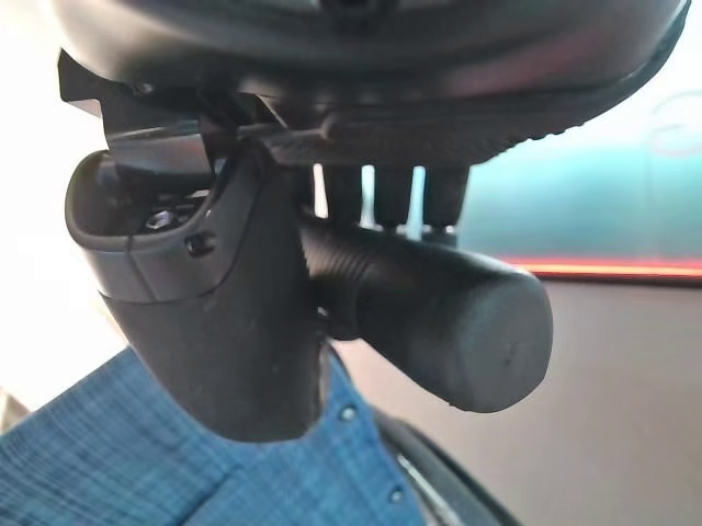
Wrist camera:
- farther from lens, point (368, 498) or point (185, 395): point (368, 498)
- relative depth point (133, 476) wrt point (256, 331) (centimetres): 5.3
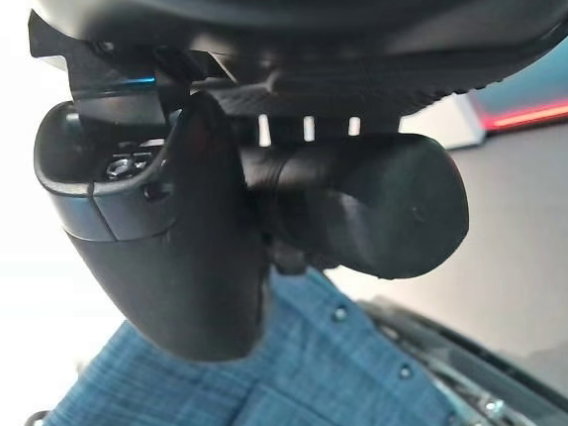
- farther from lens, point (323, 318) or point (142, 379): point (323, 318)
